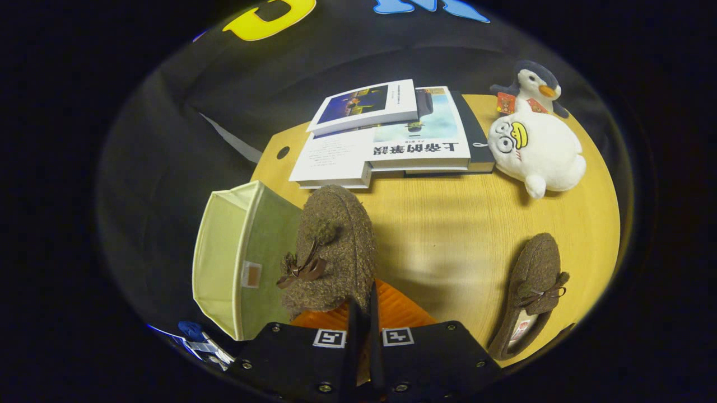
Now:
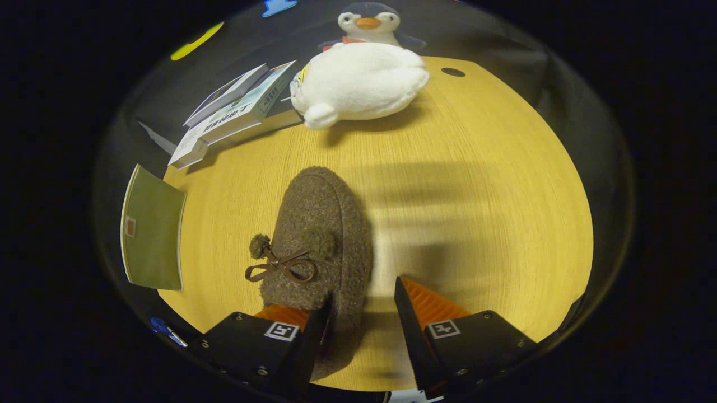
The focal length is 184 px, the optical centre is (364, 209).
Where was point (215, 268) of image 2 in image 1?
hidden
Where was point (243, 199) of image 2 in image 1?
[451, 246]
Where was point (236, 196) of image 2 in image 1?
[438, 242]
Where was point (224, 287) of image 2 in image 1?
hidden
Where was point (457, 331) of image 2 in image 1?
on the gripper
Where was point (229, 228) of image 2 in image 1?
[435, 275]
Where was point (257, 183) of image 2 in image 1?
[465, 231]
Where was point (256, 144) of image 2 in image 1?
[442, 184]
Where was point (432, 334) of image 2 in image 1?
on the gripper
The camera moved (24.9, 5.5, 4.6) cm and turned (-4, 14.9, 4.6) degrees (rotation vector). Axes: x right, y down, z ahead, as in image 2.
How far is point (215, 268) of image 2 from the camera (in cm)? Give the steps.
In image 1: hidden, so can't triangulate
Estimated depth ≈ 20.3 cm
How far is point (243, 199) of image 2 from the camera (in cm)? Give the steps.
In image 1: (451, 246)
Lens distortion: too large to triangulate
Estimated depth ≈ 23.6 cm
